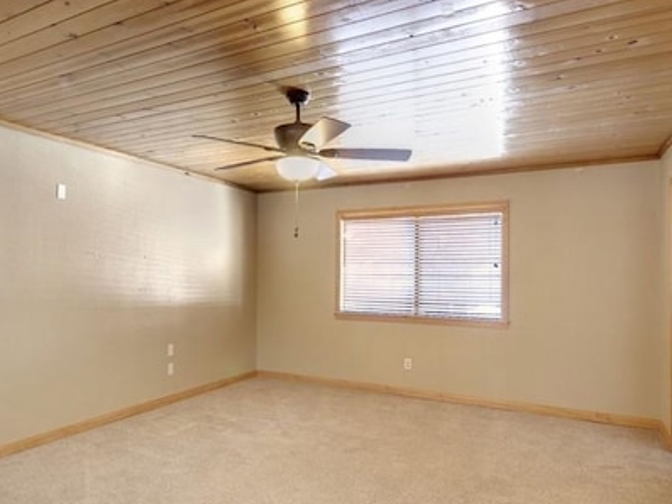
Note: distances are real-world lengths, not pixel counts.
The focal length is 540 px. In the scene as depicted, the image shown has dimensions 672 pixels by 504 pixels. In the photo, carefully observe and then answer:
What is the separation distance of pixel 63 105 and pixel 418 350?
4095 mm

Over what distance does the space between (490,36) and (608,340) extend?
3546 millimetres

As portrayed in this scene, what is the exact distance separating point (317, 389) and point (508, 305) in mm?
2159

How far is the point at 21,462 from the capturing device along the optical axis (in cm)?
339

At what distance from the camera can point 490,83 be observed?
10.2 feet

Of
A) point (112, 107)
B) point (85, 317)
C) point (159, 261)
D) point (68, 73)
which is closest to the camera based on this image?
point (68, 73)

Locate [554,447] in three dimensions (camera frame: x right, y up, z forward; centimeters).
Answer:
(161, -147, 424)

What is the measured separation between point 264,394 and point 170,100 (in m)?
3.40

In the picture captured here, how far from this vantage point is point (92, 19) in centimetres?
220

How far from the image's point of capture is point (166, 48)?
98.5 inches

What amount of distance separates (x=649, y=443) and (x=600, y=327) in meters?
1.05

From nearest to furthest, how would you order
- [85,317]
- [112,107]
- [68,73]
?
[68,73], [112,107], [85,317]

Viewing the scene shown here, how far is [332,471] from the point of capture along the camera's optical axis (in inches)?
139

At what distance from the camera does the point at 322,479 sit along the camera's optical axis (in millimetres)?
3372

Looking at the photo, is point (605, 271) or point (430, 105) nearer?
point (430, 105)

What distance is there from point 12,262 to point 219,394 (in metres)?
2.62

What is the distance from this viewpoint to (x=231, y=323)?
611 cm

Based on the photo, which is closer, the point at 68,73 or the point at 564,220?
the point at 68,73

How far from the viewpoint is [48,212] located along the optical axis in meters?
3.90

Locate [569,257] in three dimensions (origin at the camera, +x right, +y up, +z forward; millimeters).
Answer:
(2098, -63, 5250)

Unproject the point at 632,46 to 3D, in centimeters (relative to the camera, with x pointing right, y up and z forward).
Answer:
(133, 93, 269)

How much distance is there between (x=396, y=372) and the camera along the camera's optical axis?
19.2ft

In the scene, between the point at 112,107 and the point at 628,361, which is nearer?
the point at 112,107
